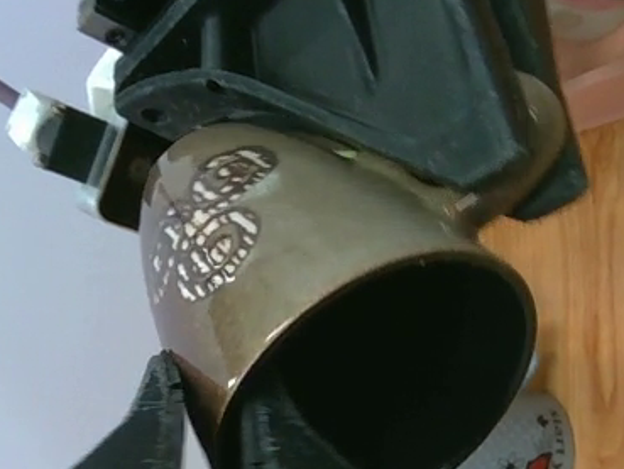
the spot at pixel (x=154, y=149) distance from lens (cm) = 25
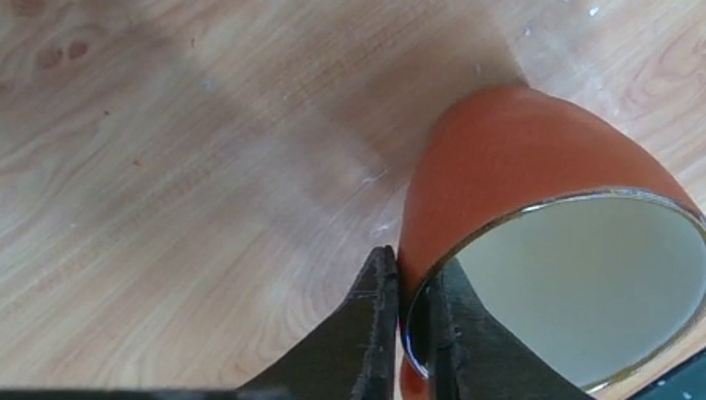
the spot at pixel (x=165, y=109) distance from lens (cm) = 15
